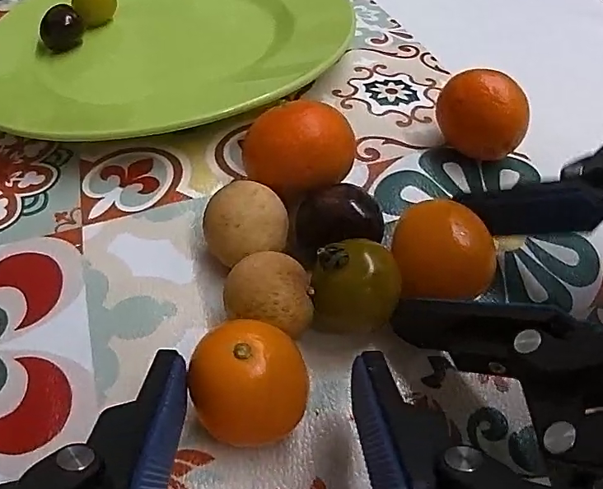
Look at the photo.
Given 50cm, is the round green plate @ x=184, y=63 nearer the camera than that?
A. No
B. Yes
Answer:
B.
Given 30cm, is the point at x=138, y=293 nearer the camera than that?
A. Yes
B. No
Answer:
A.
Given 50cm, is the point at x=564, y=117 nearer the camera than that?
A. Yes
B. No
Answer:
A.
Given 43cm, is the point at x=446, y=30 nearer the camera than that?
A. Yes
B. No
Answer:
A.
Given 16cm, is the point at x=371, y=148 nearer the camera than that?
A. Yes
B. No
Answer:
B.
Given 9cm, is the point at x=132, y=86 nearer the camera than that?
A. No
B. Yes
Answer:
A.
